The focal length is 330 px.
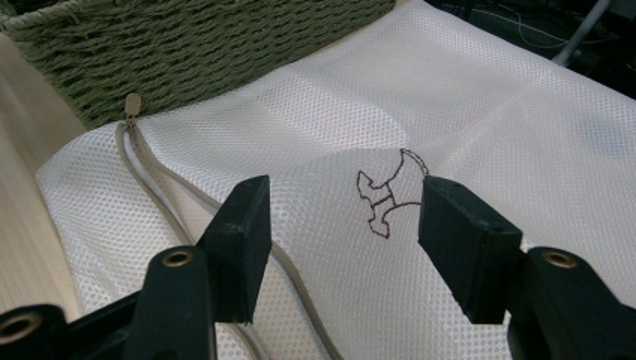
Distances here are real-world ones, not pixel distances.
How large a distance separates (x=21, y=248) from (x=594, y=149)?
18.31 inches

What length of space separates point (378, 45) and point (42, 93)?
34.6 centimetres

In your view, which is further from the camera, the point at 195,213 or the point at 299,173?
the point at 195,213

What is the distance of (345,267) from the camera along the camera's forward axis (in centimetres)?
18.2

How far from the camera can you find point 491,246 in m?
0.071

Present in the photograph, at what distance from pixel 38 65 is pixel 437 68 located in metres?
0.340

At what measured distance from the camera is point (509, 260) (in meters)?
0.072

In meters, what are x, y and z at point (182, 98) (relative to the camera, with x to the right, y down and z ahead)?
(-0.118, -0.071, 0.284)

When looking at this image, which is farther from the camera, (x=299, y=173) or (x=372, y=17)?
(x=372, y=17)

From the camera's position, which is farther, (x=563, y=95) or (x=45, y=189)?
(x=563, y=95)

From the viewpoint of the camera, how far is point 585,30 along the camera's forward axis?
1.320 m

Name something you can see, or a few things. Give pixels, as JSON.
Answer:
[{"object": "grey drawstring cord", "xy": [134, 104]}]

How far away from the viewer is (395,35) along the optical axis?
0.380 m

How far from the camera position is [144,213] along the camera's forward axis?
230 mm

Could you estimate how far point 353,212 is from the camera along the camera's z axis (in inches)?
7.78

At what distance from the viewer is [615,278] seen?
0.224 m

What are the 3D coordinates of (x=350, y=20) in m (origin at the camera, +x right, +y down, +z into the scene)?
(0.037, -0.180, 0.366)

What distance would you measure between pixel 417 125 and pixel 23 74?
0.393 meters
